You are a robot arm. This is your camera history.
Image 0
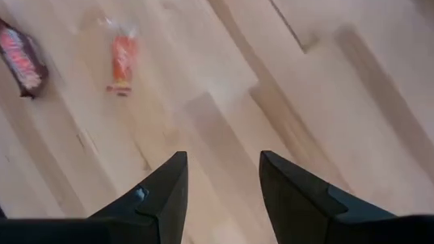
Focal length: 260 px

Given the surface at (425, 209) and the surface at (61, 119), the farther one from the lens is the surface at (61, 119).
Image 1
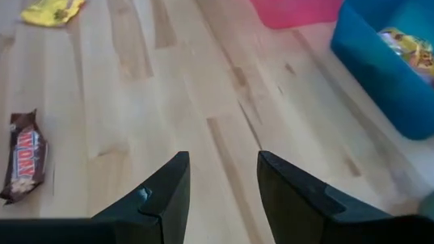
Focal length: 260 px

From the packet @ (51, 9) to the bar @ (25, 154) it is 257 millimetres.
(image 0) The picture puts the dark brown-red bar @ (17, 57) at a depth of 246 millimetres.
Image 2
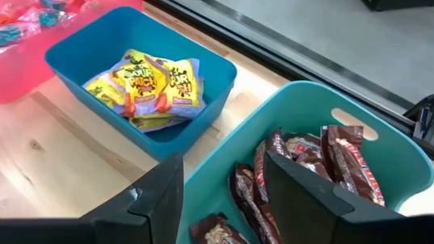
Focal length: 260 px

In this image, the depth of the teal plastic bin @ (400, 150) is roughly 240 millimetres.
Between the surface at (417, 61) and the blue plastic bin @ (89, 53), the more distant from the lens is the surface at (417, 61).
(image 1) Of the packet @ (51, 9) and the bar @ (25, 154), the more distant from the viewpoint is the packet.
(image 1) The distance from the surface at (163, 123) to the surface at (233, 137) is 79 millimetres.
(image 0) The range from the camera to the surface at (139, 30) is 248 millimetres.
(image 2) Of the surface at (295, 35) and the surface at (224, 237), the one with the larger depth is the surface at (295, 35).
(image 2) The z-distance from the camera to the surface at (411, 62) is 1696 millimetres.
